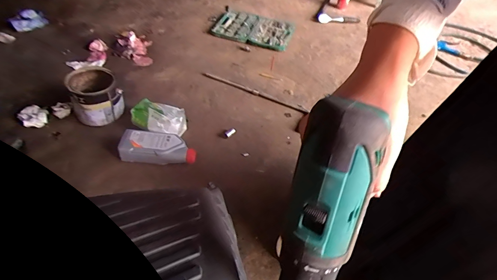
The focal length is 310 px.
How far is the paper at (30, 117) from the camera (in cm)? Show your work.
Edges: (16, 116), (47, 116)
Actual size ≈ 11.0 cm
Size in pixels = 47 − 16 = 31 px
Distance = focal length × actual size / size in pixels = 310 × 11.0 / 31 = 110.0 cm
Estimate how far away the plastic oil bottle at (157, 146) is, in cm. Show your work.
Edges: (117, 145), (196, 152)
Actual size ≈ 25.7 cm
Size in pixels = √((196 − 117)² + (152 − 145)²) = 79 px
Distance = focal length × actual size / size in pixels = 310 × 25.7 / 79 = 100.8 cm
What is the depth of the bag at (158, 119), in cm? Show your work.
Edges: (130, 110), (187, 126)
Actual size ≈ 20.5 cm
Size in pixels = √((187 − 130)² + (126 − 110)²) = 59 px
Distance = focal length × actual size / size in pixels = 310 × 20.5 / 59 = 107.7 cm
